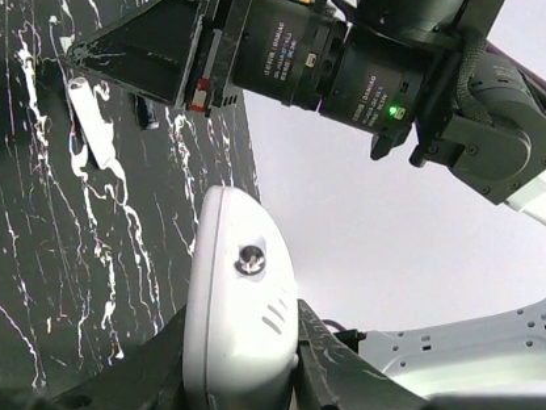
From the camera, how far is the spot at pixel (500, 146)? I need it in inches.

around 11 inches

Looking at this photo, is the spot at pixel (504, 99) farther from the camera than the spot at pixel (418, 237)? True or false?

false

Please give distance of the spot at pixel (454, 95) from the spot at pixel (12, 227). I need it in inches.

around 10 inches

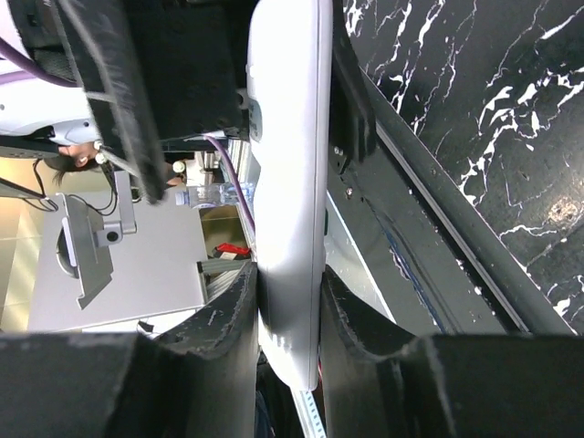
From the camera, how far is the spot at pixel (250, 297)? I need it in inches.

around 4 inches

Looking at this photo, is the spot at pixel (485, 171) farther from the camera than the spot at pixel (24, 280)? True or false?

false

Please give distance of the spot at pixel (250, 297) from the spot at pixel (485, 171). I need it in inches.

around 10 inches

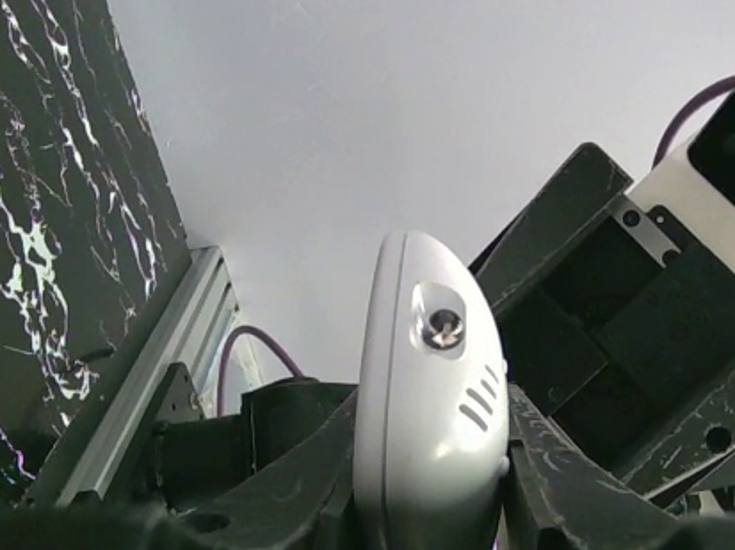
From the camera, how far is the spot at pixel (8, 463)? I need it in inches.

around 14 inches

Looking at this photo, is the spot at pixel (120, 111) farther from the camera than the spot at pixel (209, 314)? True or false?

false

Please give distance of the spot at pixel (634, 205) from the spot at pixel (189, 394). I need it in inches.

around 17 inches

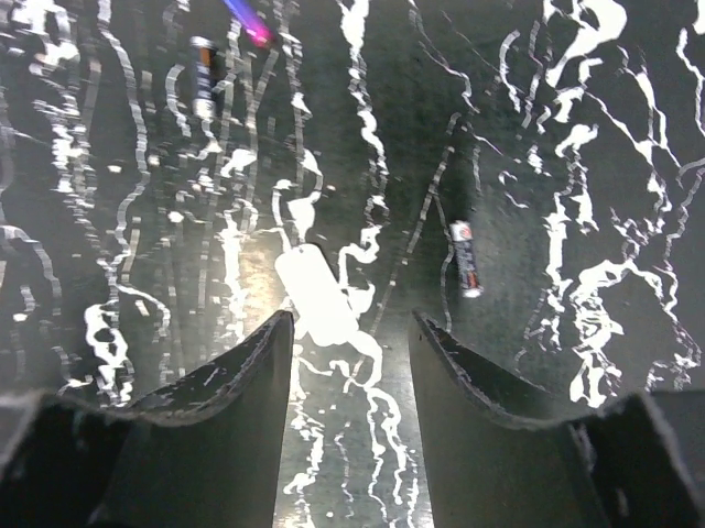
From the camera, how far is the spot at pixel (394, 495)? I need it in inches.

around 11 inches

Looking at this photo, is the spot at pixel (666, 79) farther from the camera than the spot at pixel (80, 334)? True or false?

false

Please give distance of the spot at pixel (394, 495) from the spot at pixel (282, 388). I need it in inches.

around 8 inches

